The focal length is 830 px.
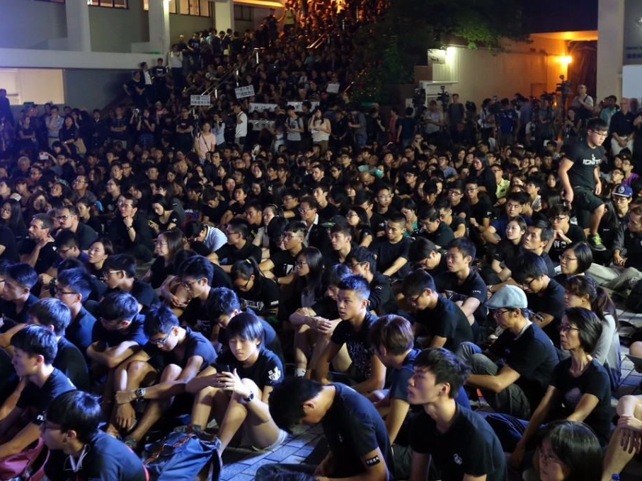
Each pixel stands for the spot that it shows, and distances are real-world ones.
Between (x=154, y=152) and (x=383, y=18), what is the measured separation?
9277mm

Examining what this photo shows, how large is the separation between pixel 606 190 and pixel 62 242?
8.26 metres

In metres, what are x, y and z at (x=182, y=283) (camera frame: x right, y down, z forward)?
(-1.16, 0.36, 6.98)

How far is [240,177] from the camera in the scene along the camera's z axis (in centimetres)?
1351

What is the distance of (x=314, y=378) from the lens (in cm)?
627

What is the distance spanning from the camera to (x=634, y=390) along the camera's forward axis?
644 centimetres

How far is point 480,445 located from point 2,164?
14830 millimetres

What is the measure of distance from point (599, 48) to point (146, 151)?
11.9m

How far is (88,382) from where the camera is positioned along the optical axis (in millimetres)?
5803

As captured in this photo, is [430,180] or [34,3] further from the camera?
[34,3]

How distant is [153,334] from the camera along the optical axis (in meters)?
5.76

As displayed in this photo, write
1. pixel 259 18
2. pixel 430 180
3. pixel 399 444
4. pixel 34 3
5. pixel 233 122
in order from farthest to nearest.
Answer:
pixel 259 18 → pixel 34 3 → pixel 233 122 → pixel 430 180 → pixel 399 444

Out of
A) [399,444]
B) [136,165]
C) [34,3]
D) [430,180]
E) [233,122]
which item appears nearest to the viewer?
[399,444]

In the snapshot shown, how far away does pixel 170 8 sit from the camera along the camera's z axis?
29380 millimetres

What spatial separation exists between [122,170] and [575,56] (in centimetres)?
1968

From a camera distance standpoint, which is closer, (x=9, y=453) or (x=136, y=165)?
(x=9, y=453)

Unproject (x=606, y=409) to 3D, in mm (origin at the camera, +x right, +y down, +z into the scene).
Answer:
(1721, 1020, 5009)

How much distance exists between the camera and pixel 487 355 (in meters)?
5.98

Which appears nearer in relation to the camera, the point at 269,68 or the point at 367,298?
the point at 367,298

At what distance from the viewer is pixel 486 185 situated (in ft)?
40.7

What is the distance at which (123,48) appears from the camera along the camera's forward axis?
2770cm

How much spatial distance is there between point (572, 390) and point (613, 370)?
44.1 inches

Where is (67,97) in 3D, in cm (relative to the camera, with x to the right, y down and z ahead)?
(-748, -423, 2462)
